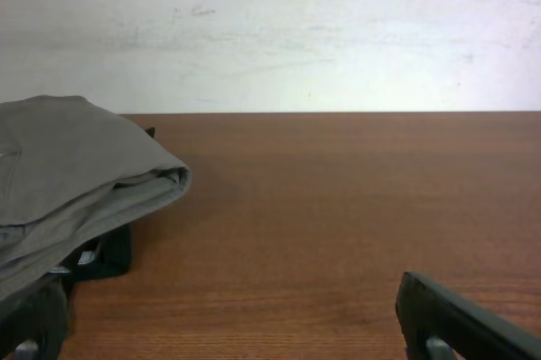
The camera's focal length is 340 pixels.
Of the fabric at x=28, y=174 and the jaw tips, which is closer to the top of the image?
the fabric at x=28, y=174

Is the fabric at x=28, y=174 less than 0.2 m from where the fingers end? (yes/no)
no

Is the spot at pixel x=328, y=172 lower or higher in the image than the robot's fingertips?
higher

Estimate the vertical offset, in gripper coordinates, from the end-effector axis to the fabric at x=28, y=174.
down 0.065 m

